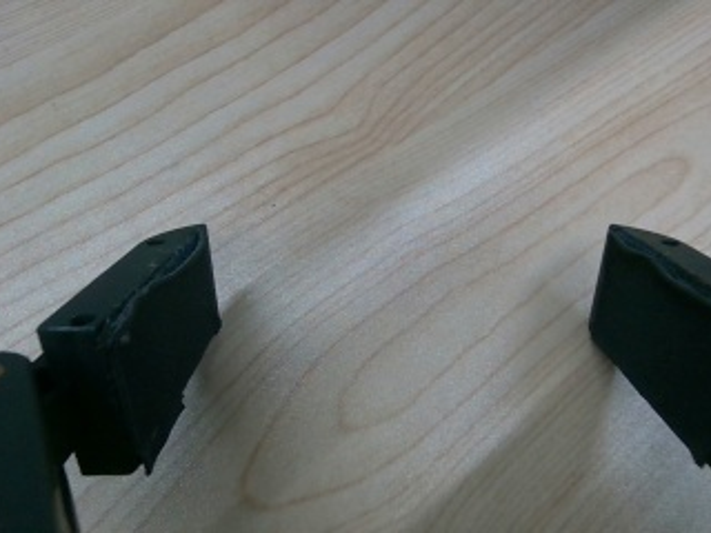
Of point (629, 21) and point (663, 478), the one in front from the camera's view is point (663, 478).
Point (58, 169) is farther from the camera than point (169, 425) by 5.1 cm.
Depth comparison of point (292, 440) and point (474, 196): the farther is point (474, 196).
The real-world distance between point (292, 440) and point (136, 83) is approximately 10.9 cm.
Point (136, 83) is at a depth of 14.0 cm.
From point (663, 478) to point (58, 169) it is 16.4 cm.
